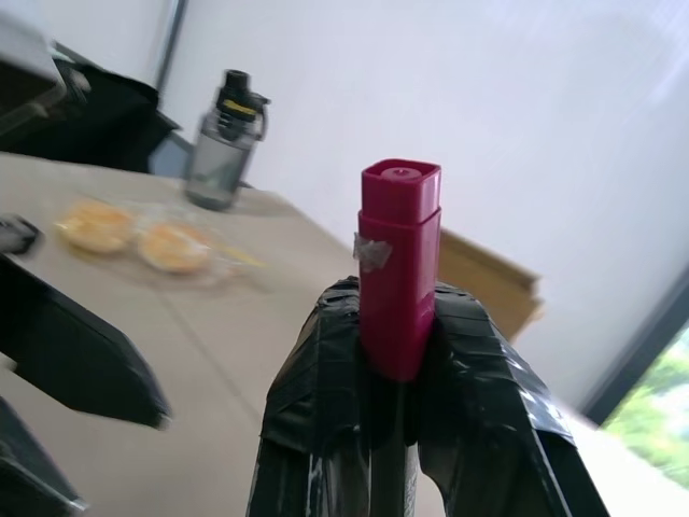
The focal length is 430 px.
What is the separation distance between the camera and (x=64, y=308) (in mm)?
138

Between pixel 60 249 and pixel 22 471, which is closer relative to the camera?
pixel 22 471

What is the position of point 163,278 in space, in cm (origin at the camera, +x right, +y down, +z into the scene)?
(-18.2, 2.0, 43.4)

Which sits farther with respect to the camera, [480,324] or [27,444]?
[27,444]

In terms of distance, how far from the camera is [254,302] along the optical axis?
46.2cm

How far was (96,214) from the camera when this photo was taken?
1.305ft

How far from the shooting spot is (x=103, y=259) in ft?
1.35

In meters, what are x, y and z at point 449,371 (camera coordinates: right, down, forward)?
(0.016, 0.016, 0.061)

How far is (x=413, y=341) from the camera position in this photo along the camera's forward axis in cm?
6.5

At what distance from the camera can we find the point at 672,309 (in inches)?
25.25

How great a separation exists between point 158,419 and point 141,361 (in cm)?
2.1

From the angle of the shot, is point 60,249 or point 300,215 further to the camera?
point 300,215

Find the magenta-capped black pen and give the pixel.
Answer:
(399, 269)

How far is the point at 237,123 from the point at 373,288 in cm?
60.3

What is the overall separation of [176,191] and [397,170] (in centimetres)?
67.8

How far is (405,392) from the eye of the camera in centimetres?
6.9

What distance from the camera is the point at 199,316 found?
0.40 m

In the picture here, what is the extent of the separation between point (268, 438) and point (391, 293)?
0.03 meters
